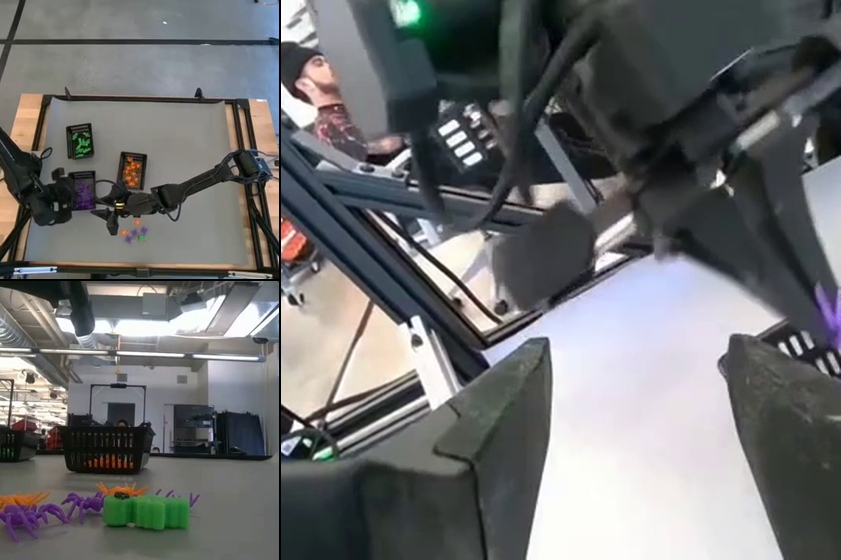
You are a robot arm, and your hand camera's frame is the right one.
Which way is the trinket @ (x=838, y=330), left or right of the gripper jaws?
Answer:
right
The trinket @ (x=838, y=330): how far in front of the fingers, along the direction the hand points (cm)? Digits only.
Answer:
8.6
